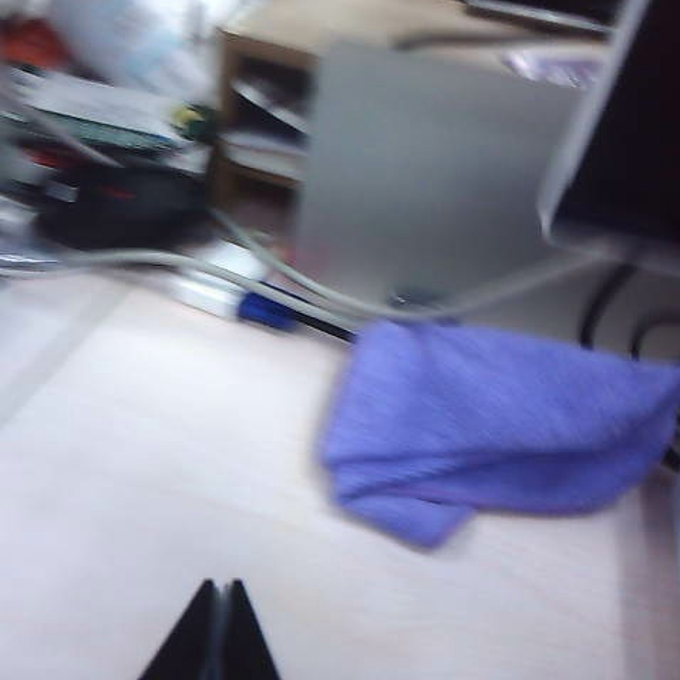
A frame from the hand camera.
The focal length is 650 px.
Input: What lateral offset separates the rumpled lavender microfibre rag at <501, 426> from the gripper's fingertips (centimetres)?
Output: 10.5 to the right
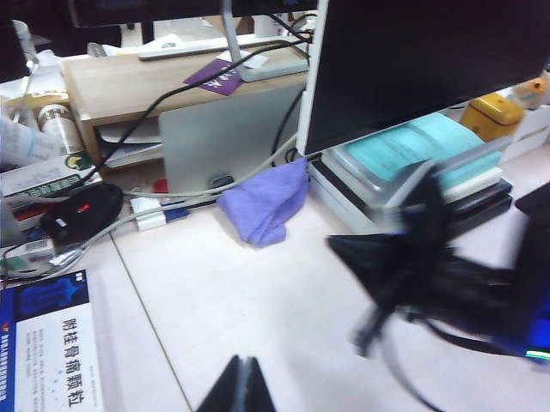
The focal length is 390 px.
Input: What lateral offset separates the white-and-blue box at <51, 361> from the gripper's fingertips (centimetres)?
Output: 23.2 to the left
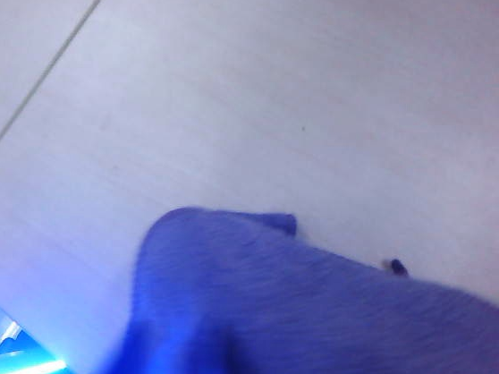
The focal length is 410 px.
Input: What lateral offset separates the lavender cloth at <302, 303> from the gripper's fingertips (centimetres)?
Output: 4.7 to the right
